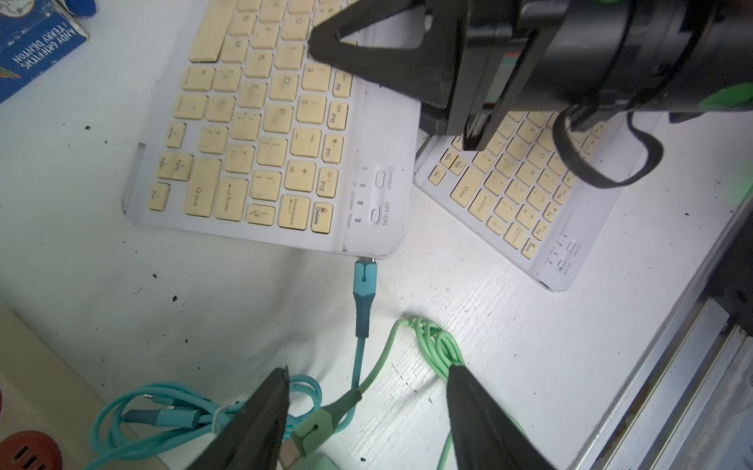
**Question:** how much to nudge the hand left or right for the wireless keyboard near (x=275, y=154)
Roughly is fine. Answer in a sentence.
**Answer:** For the fingers to line up with the wireless keyboard near (x=275, y=154), the hand should shift 53 mm to the left.

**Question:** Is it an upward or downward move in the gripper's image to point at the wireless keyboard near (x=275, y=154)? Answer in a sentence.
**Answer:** The gripper, to aim squarely at the wireless keyboard near (x=275, y=154), must move in the image up.

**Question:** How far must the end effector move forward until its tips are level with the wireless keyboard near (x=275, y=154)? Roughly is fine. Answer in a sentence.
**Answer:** The forward offset of the wireless keyboard near (x=275, y=154) from the gripper's fingertips along the gripper's pointing direction is 87 mm.

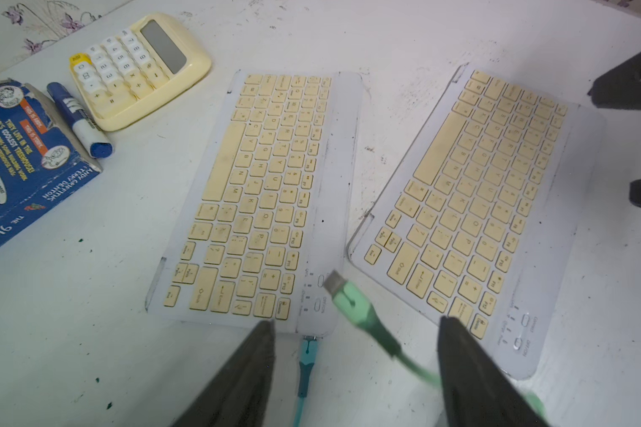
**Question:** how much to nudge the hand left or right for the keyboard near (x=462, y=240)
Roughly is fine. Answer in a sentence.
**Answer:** For the fingers to line up with the keyboard near (x=462, y=240), the hand should shift 82 mm to the right.

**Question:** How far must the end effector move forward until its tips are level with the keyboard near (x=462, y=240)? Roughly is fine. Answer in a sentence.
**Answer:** The forward offset of the keyboard near (x=462, y=240) from the gripper's fingertips along the gripper's pointing direction is 118 mm.

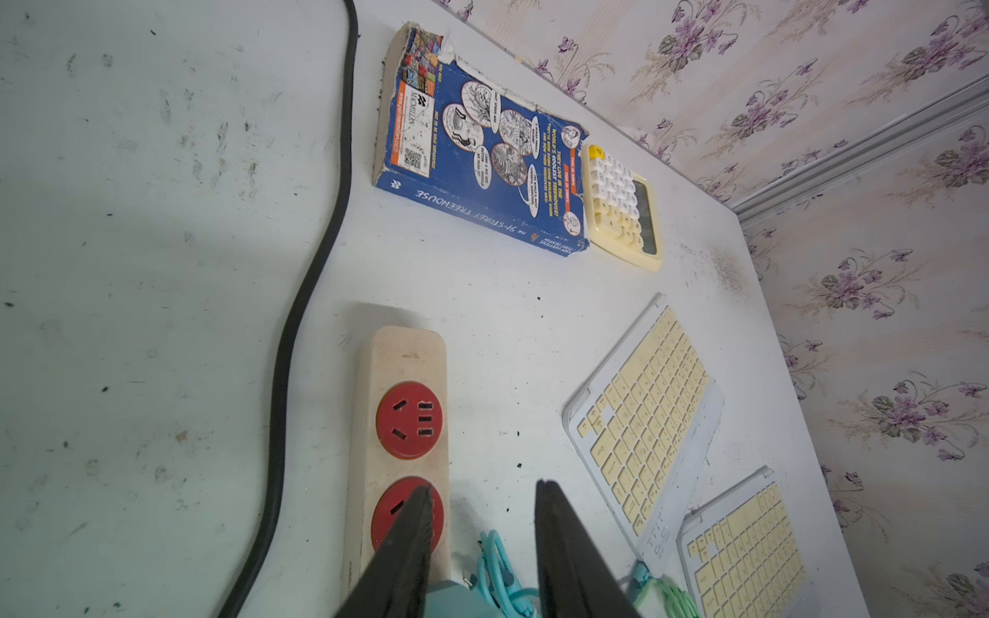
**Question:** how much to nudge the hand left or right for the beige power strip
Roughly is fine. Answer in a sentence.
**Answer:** For the fingers to line up with the beige power strip, the hand should shift 44 mm to the left.

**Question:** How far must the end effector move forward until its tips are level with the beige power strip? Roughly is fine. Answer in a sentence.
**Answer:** The forward offset of the beige power strip from the gripper's fingertips along the gripper's pointing direction is 61 mm.

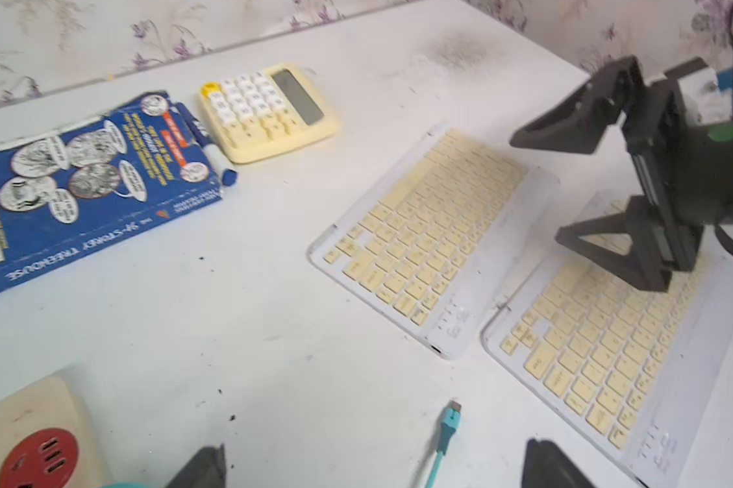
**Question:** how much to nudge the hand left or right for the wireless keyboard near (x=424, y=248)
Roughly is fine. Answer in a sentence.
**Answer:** For the fingers to line up with the wireless keyboard near (x=424, y=248), the hand should shift 39 mm to the right.

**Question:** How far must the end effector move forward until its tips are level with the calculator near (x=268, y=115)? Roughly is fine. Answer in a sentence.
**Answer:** The forward offset of the calculator near (x=268, y=115) from the gripper's fingertips along the gripper's pointing direction is 387 mm.

